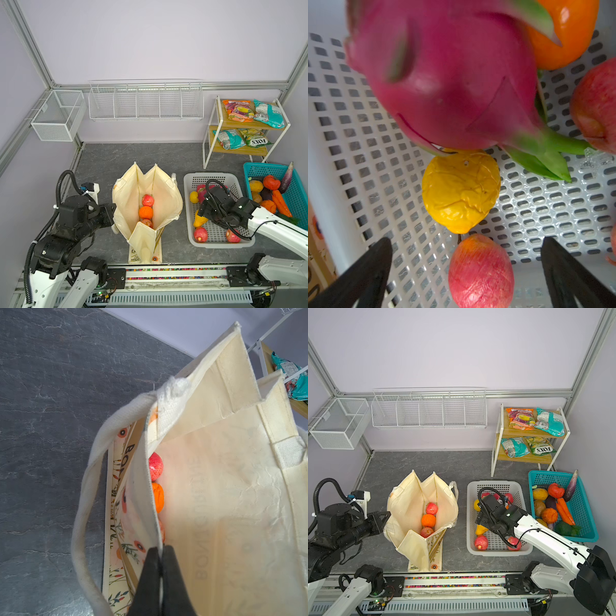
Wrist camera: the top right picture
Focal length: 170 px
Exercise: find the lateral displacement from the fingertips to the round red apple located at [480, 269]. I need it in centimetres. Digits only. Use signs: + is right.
1.3
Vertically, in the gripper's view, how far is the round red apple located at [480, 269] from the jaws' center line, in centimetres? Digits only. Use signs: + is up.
-5.9
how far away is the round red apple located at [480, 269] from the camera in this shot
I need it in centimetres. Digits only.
14.1
